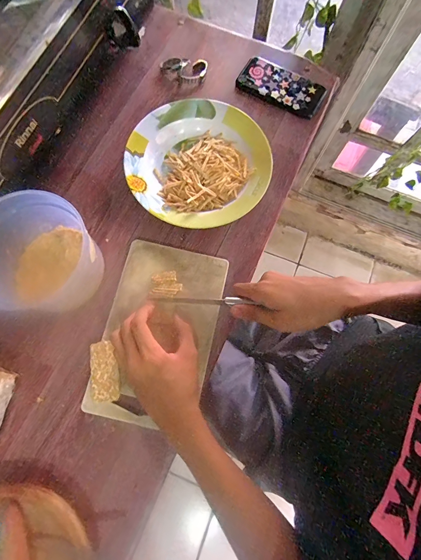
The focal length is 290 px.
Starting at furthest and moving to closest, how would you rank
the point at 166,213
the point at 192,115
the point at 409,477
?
1. the point at 192,115
2. the point at 166,213
3. the point at 409,477

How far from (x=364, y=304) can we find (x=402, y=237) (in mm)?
915

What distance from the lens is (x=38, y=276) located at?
1.359 ft

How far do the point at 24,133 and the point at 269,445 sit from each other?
538mm

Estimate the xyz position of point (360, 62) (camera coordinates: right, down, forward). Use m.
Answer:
(0.314, -0.457, 0.610)

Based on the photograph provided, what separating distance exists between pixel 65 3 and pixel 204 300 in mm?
406

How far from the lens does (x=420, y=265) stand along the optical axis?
1195mm

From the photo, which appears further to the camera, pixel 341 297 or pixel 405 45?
pixel 405 45

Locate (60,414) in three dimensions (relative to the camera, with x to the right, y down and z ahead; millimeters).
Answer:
(-200, 179, 388)

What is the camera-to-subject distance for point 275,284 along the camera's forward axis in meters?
0.361

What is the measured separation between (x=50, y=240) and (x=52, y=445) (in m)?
0.278

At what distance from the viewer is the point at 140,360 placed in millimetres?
332

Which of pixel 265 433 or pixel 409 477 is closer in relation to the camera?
pixel 409 477

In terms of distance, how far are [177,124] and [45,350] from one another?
389mm

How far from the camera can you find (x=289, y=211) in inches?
46.92

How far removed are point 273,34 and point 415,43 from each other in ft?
1.092

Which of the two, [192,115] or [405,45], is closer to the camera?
[192,115]

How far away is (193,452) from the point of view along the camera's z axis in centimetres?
35.4

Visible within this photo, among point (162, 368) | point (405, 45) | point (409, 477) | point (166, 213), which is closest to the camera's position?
point (409, 477)

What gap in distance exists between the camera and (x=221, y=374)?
465 mm

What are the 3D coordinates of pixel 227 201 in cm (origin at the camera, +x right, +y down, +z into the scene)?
(2.7, -12.3, 45.1)

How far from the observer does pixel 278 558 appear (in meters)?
0.335

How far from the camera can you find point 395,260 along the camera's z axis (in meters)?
1.231
